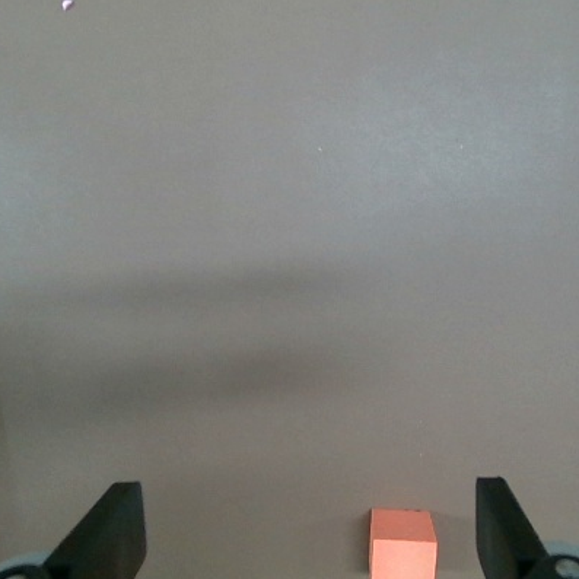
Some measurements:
[request] Looking through the gripper camera, what's the vertical distance between the gripper's aim line and the orange block at (x=401, y=544) in cm? A rough figure will do.
[reply] Looks like 24 centimeters down.
[request] Would the gripper still be short of the orange block at (x=401, y=544) after advancing 28 centimeters in the direction it points? Reply YES or NO.
[reply] YES
[request] How far must I translate sideways so my jaws align with the orange block at (x=401, y=544) in cm? A rough figure will do.
[reply] Looks like 6 centimeters to the right.
